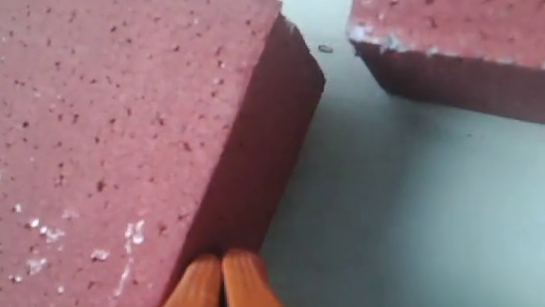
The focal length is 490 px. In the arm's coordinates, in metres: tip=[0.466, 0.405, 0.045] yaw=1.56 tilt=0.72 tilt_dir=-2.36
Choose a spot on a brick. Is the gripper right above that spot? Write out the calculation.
Brick: at (109, 118)
Going straight down, the gripper lands at: (309, 270)
Gap right in the picture ≈ -0.025 m
Gap up in the picture ≈ 0.042 m
Picture right, in the arm's axes = (cos(yaw), sin(yaw)) = (cos(1.56), sin(1.56)) = (0.011, 1.000)
Picture up, in the arm's axes = (-sin(yaw), cos(yaw)) = (-1.000, 0.011)
Move = gap right × picture right + gap up × picture up = -0.025 × (0.011, 1.000) + 0.042 × (-1.000, 0.011) = (-0.042, -0.025) m
Target = tip + move = (0.466, 0.405) + (-0.042, -0.025) = (0.424, 0.380) m
Distance to move = √((-0.042)² + (-0.025)²) = 0.049 m
Lined up (within 0.02 m)? 0.049 ≥ 0.02, so no
